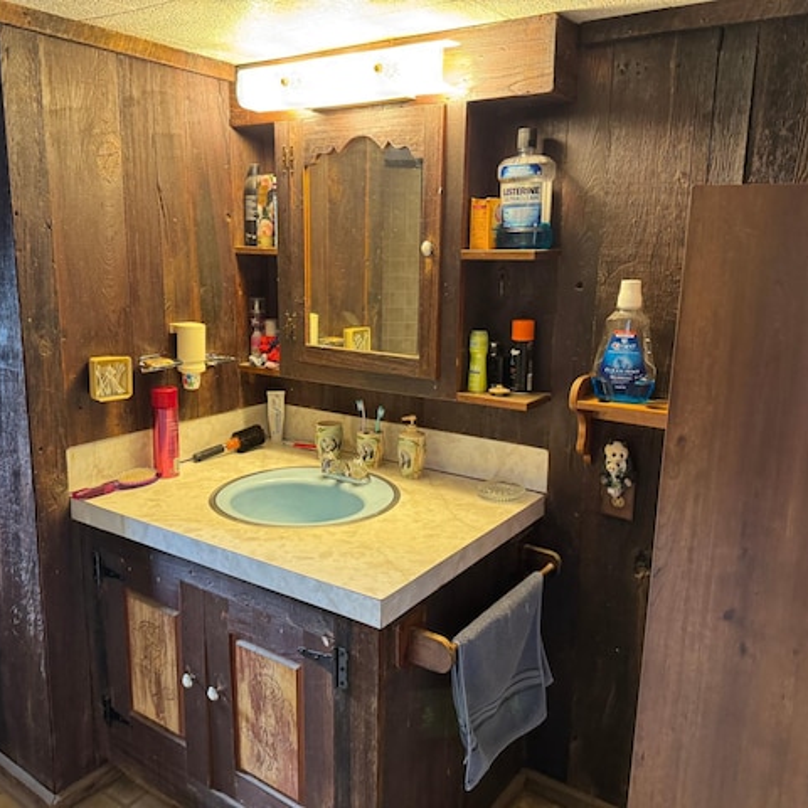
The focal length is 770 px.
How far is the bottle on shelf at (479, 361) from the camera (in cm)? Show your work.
Edge pixels: (479, 329), (476, 393)
True span ≈ 15.5 cm
Span in the image = √((479 − 476)² + (393 − 329)²) = 64 px
Distance = focal length × true span ÷ span in the image = 770 × 15.5 ÷ 64 = 186.5 cm
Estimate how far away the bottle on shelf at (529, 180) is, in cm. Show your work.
Edge pixels: (527, 126), (524, 248)
True span ≈ 27.1 cm
Span in the image = √((527 − 524)² + (248 − 126)²) = 122 px
Distance = focal length × true span ÷ span in the image = 770 × 27.1 ÷ 122 = 171.0 cm
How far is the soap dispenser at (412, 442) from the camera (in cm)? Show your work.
Edge pixels: (411, 414), (411, 478)
True span ≈ 16.7 cm
Span in the image = 478 − 414 = 64 px
Distance = focal length × true span ÷ span in the image = 770 × 16.7 ÷ 64 = 200.9 cm
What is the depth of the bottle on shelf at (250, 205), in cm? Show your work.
Edge pixels: (250, 164), (249, 246)
True span ≈ 22.9 cm
Span in the image = √((250 − 249)² + (246 − 164)²) = 82 px
Distance = focal length × true span ÷ span in the image = 770 × 22.9 ÷ 82 = 215.0 cm
